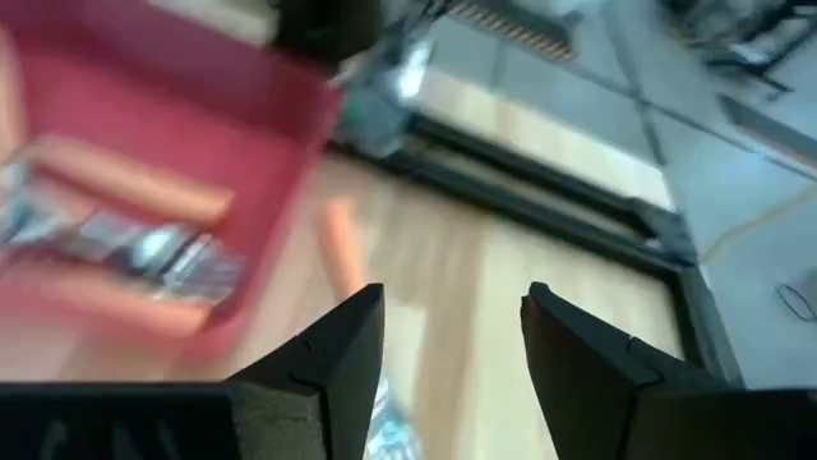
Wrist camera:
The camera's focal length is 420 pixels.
Does a 30 centimeters forward stroke of the gripper carry the fingertips past the orange handle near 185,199?

yes

After a forward step of 10 centimeters, would the gripper's fingertips sit beyond the red tray near 146,84?

no

As seen in the frame, on which horizontal side of the fingertips is the orange handle?

left

Which lateral direction in the image, right or left, should the red tray near 146,84 be shifted to align with the gripper?

right

robot gripper, avoid the red tray near 146,84: which vertical image direction?

down

Picture-wise, does getting the red tray near 146,84 to the orange handle require moving it down or up?

down

